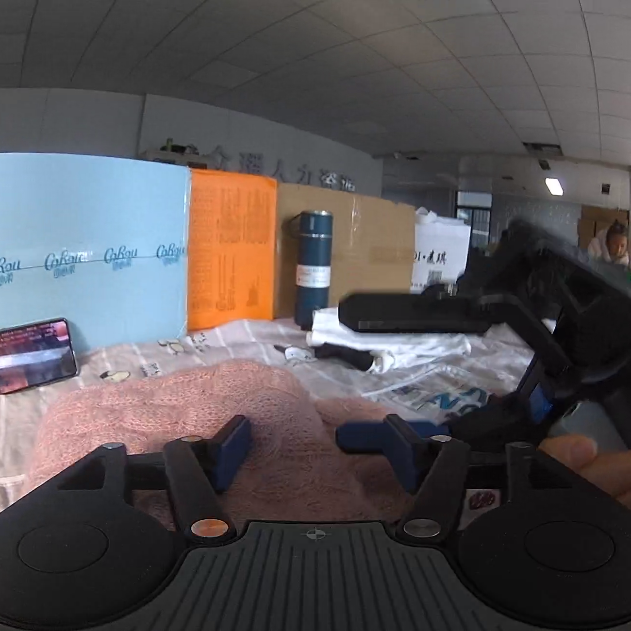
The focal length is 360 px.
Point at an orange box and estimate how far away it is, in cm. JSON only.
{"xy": [231, 244], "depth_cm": 62.4}
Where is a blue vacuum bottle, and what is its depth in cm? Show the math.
Position in the image: (314, 257)
Opposite edges: (296, 269), (330, 270)
Size in the image = √((330 − 296)² + (270 − 269)²) = 34 px
True size ≈ 6.3 cm
Distance = focal length × true size / size in the image = 360 × 6.3 / 34 = 66.7 cm
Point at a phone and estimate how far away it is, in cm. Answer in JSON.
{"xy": [31, 356], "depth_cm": 31.8}
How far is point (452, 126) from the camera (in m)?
3.969
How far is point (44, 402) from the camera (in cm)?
26.9
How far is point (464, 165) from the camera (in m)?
5.355
